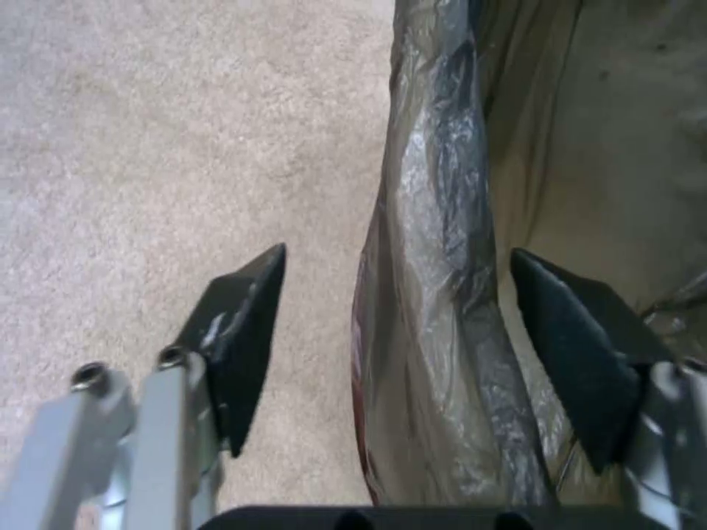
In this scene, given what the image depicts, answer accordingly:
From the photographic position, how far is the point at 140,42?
0.369m

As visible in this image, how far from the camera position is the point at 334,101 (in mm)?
389

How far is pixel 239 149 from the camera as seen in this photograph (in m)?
0.355

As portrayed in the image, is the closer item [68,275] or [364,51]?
[68,275]

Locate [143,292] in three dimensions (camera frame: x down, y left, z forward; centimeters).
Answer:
(1.6, 17.9, 30.5)

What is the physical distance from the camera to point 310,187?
35.6cm

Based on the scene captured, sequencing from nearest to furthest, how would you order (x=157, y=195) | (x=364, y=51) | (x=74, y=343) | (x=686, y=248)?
(x=686, y=248) < (x=74, y=343) < (x=157, y=195) < (x=364, y=51)

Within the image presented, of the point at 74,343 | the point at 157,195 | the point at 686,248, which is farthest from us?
the point at 157,195

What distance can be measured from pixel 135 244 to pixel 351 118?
0.226 metres

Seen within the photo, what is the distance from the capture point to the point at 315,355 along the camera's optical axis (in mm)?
312

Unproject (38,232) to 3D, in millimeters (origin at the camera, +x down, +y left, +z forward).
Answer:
(-22, 264, 299)

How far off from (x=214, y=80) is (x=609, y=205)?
1.166 ft

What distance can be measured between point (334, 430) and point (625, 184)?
9.36 inches

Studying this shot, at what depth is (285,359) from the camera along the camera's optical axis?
0.307 metres

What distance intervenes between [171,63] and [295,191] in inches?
6.53

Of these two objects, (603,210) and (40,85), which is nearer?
(603,210)

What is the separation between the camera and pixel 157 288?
30.8cm

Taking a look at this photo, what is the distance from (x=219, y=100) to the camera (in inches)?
14.38

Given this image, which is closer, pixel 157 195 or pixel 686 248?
pixel 686 248

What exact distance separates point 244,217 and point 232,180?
32 millimetres

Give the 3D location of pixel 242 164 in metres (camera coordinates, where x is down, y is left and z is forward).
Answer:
(-0.075, 0.109, 0.352)

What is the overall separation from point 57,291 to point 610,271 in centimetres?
41.3

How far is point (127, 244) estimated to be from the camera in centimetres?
31.2
